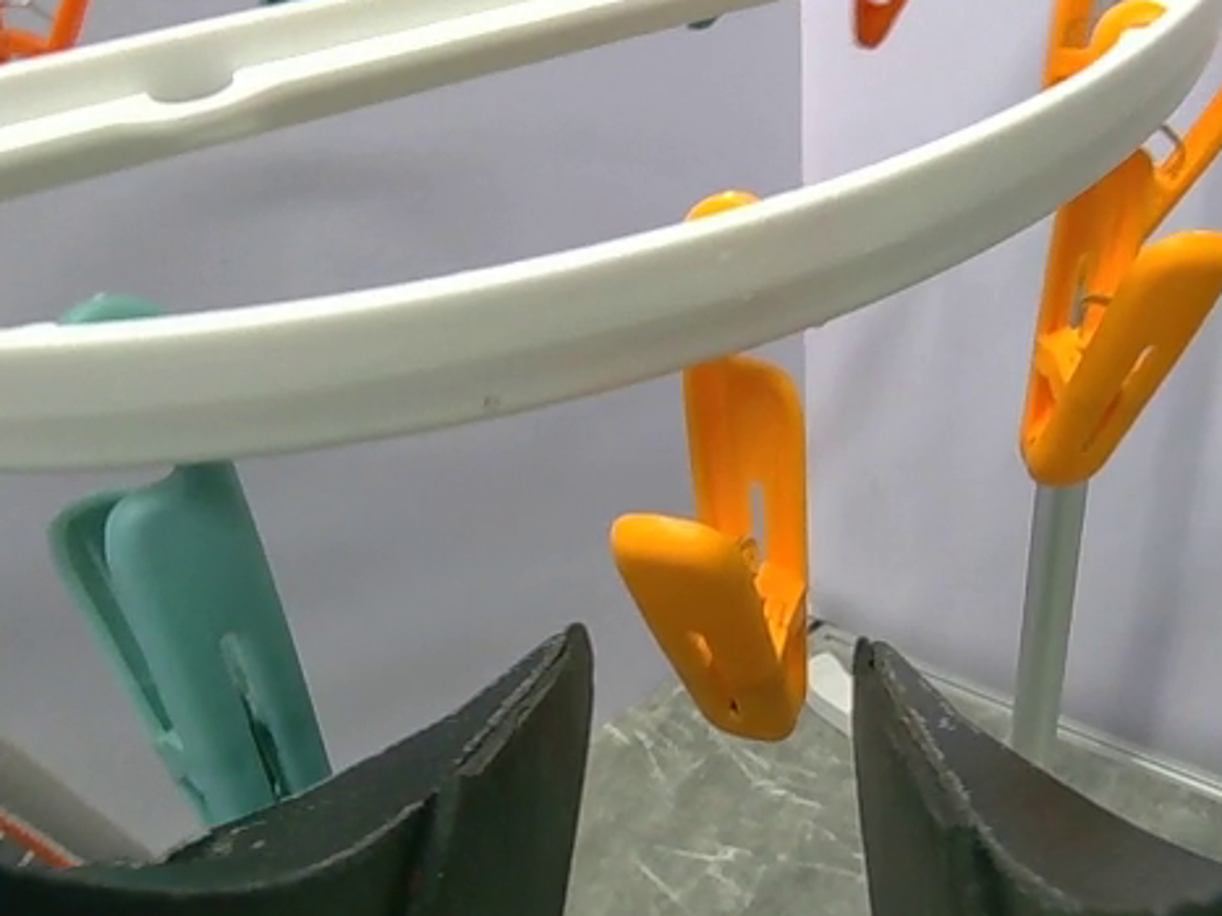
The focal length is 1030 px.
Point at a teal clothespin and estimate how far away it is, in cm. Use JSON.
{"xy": [163, 563], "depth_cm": 11.4}
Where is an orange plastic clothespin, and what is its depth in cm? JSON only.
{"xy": [720, 590], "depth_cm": 12.0}
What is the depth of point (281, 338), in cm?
10.0
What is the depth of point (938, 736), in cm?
10.4
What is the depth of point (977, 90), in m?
0.599
